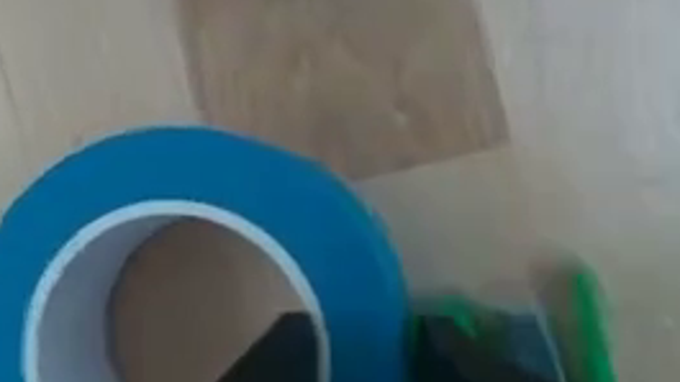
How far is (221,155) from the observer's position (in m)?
0.10

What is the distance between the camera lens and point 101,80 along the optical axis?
0.12 meters

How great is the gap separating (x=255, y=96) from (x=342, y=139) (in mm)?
13

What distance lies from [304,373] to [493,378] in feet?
0.06

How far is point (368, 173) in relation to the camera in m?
0.11

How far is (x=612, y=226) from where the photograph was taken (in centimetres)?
10.9

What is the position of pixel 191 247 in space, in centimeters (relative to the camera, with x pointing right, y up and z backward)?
(-2.1, -0.8, -11.4)

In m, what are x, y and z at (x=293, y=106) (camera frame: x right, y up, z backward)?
(-0.006, 0.011, -0.114)

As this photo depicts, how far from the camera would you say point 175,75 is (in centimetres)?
11.6

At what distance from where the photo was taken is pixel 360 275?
95 mm

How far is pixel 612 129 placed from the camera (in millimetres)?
109

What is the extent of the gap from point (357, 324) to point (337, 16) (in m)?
0.04

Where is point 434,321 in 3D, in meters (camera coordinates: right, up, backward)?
(0.012, -0.016, -0.105)

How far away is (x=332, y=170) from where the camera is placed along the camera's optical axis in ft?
0.37

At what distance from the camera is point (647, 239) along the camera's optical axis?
10.9 centimetres

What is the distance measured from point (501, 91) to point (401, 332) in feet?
0.12

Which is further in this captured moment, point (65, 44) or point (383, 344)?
point (65, 44)

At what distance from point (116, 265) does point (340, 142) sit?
1.36 inches

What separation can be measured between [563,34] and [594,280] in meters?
0.03
